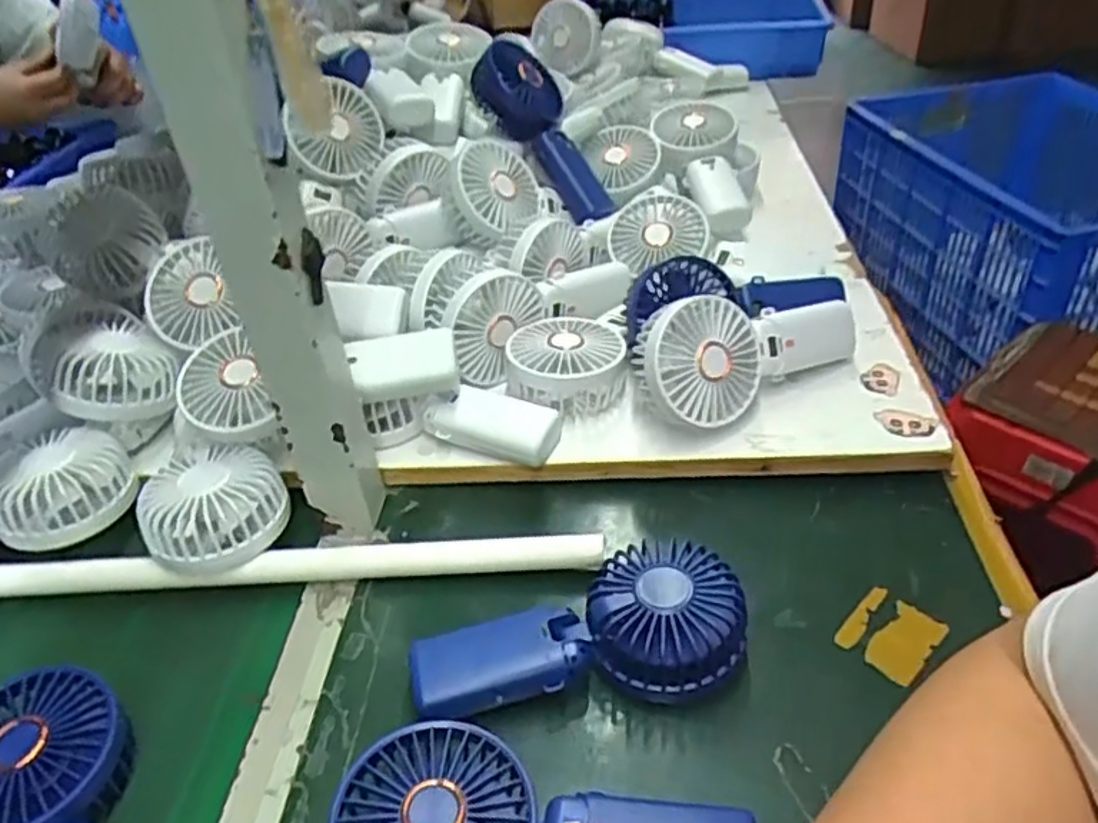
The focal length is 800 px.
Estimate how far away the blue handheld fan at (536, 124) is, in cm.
75.4
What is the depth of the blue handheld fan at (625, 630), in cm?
44.3
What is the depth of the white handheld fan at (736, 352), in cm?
57.8
